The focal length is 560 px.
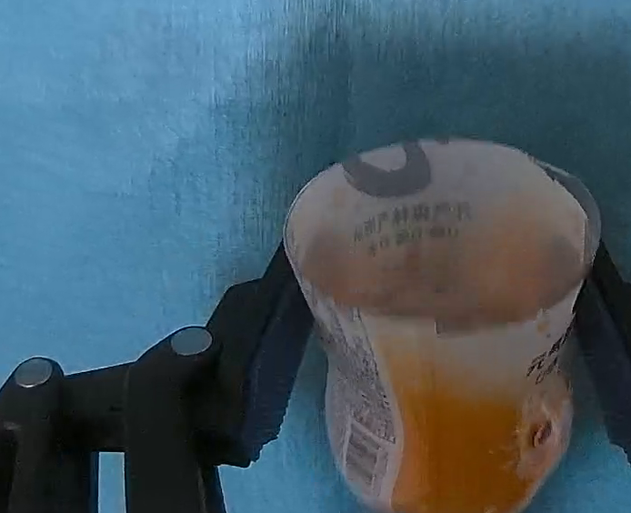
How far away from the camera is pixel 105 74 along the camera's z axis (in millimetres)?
154

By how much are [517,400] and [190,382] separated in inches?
2.06

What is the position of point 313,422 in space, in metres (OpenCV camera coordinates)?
(-0.003, 0.054, 0.177)

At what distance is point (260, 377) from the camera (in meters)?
0.086

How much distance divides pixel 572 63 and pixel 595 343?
0.087m

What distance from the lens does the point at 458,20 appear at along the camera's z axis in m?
0.137

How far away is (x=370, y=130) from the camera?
0.149m

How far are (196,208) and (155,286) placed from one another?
0.029 metres

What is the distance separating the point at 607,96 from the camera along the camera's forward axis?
13.8 cm

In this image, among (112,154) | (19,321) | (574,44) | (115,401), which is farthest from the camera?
(19,321)

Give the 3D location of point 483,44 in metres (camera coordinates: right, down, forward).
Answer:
(0.045, -0.057, 0.138)

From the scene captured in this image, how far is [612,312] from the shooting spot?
0.084m

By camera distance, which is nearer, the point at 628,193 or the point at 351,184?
the point at 351,184

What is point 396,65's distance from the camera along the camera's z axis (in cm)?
14.2

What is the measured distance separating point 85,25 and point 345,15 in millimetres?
81

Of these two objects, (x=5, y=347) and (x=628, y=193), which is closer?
(x=628, y=193)

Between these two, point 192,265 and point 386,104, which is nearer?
point 386,104

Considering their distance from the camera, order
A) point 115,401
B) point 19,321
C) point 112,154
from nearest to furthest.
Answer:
point 115,401
point 112,154
point 19,321

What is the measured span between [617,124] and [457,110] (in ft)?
0.157

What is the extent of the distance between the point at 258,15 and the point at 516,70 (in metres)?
0.073

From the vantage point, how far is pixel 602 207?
14.7cm

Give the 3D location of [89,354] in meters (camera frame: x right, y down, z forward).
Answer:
(-0.078, 0.038, 0.182)

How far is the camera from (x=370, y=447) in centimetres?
10.1
